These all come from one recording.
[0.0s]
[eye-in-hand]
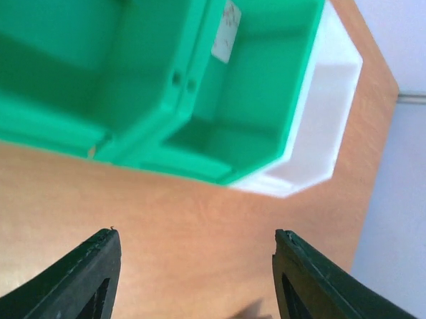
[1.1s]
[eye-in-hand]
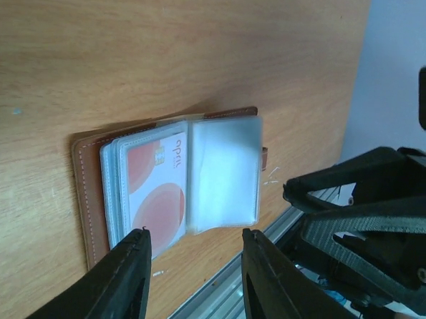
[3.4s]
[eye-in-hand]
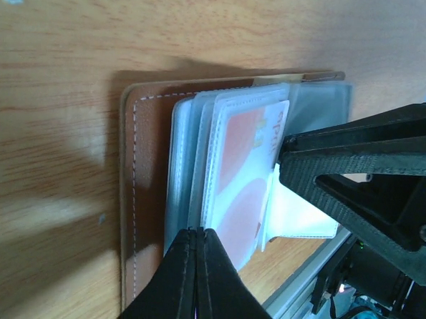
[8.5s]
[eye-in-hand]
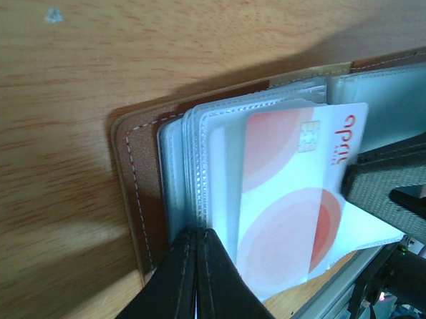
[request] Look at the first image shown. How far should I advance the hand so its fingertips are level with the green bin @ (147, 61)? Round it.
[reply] About 9 cm
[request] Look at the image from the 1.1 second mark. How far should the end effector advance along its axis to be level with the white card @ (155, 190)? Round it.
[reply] About 8 cm
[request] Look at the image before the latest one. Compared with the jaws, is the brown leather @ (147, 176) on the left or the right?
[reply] Left
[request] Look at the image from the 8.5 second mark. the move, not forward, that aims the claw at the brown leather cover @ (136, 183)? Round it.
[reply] Left 2 cm / up 3 cm
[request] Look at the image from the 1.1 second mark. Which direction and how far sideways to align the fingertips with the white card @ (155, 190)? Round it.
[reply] Left 3 cm
